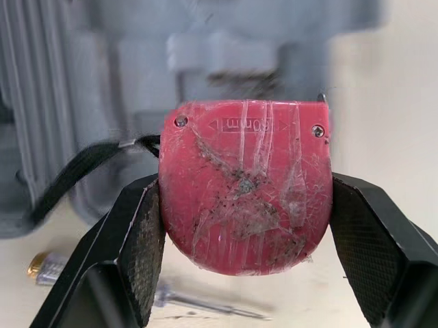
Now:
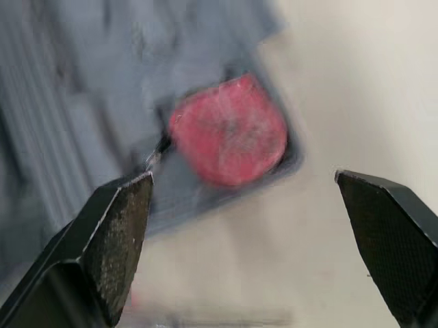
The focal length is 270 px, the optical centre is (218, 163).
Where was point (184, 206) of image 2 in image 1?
hidden
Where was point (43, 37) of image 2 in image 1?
out of view
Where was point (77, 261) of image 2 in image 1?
on the gripper
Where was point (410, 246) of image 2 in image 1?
on the gripper
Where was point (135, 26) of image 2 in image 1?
out of view
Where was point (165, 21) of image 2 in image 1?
out of view
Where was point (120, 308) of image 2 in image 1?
on the gripper
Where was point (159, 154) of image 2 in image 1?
moved
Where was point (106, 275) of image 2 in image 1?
on the gripper
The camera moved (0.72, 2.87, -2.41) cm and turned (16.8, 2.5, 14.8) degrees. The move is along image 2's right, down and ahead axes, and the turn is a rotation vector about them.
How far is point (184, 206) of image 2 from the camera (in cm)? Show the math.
Match in image 1: hidden, so can't triangulate
Estimated depth ~ 15.4 cm
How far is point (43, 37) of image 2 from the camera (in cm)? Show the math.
Match in image 1: out of view, so can't triangulate
Estimated depth ~ 15.2 cm
